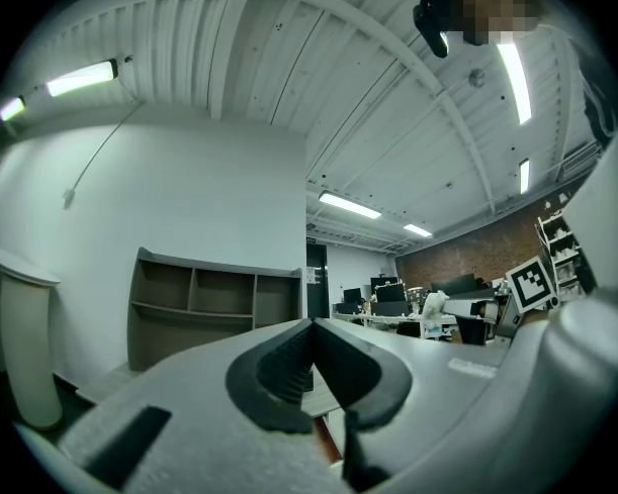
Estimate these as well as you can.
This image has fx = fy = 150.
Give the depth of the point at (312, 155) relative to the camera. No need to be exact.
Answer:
1.80 m
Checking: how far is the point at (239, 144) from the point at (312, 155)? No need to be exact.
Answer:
1.00 m
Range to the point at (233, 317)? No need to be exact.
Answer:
0.71 m
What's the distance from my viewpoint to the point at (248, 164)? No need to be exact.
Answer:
1.07 m
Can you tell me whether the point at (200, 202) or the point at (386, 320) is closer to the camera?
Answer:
the point at (200, 202)
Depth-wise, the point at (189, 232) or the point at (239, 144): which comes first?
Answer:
the point at (189, 232)
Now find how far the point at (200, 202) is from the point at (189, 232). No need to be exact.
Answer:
0.22 m
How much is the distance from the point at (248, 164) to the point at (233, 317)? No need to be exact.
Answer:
1.10 m
